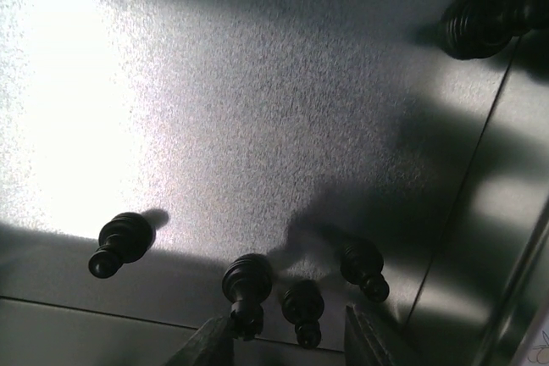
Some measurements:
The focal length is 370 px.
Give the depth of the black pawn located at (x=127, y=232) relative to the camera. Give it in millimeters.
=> 118 millimetres.
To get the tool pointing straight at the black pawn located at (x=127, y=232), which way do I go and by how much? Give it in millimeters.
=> 56 millimetres to the left and 13 millimetres up.
